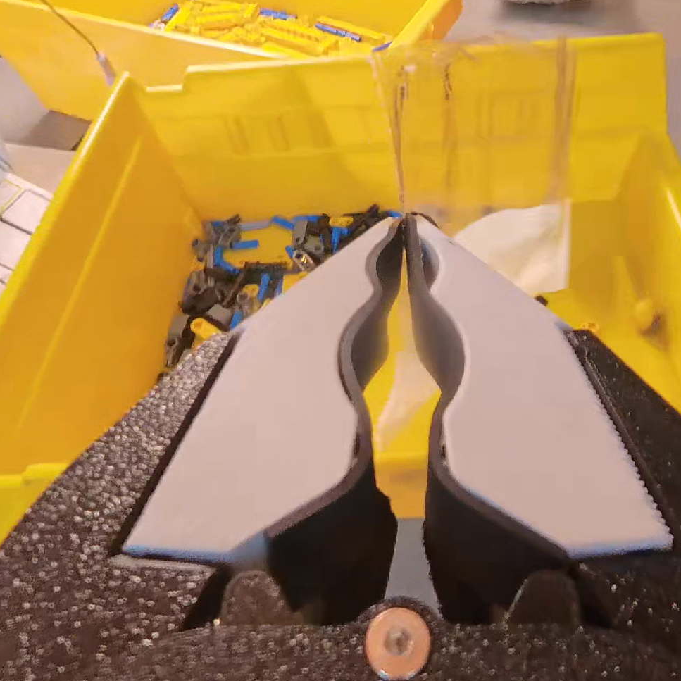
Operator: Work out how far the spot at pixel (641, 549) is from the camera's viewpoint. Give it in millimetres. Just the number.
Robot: 63
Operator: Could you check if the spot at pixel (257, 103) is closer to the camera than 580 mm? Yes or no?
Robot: yes
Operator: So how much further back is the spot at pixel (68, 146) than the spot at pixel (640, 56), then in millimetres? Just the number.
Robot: 190
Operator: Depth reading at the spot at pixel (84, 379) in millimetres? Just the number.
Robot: 260
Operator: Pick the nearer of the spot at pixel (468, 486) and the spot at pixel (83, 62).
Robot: spot at pixel (468, 486)
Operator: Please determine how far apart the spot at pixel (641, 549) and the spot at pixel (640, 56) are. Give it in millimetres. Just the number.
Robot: 283
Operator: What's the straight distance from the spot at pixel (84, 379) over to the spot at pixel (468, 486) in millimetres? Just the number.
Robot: 224
